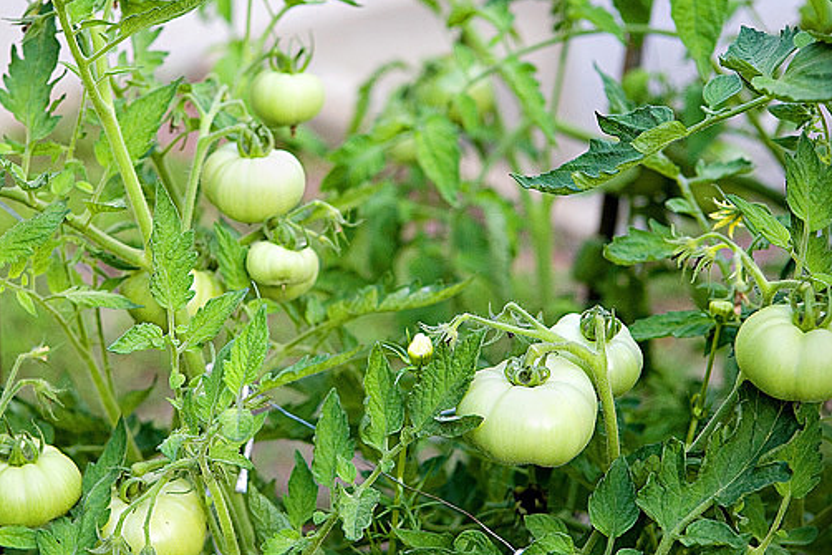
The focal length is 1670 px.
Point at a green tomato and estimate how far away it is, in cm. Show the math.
Location: (532, 415)
Endpoints: (459, 415), (597, 411)
Size in pixels = sqrt((597 - 459)^2 + (415 - 411)^2) = 138 px
Actual size ≈ 6.3 cm
Depth = focal length * actual size / size in pixels = 1670 * 6.3 / 138 = 76.2 cm
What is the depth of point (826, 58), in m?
0.722
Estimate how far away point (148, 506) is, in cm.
80.5
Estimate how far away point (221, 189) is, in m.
0.909
